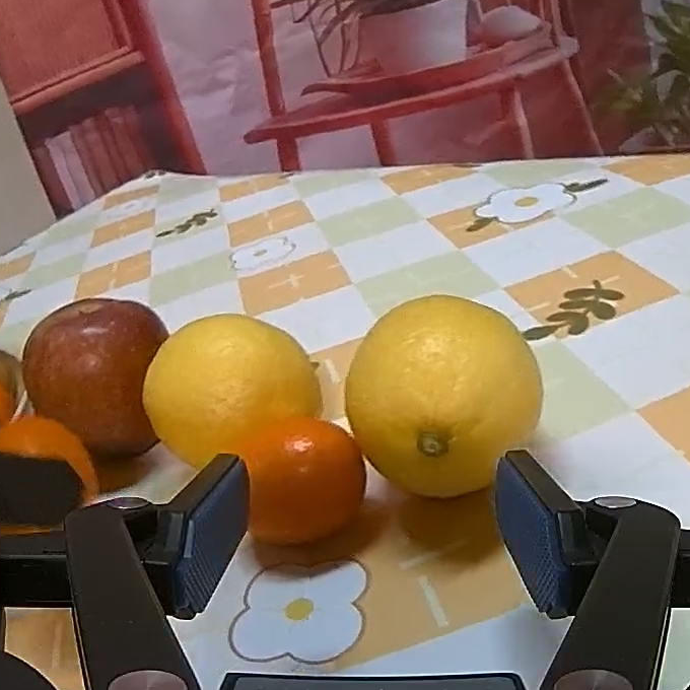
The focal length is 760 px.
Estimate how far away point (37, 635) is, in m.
0.189
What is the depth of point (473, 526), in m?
0.200
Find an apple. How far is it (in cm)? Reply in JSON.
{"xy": [88, 357], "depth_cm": 25.4}
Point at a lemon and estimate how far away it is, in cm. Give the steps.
Location: (443, 385)
Edge pixels: (378, 469), (504, 316)
Apparent size = √((504 - 378)² + (469 - 316)²) = 198 px
Actual size ≈ 5.3 cm
Depth = focal length × actual size / apparent size = 760 × 5.3 / 198 = 20.3 cm
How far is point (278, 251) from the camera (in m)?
0.439
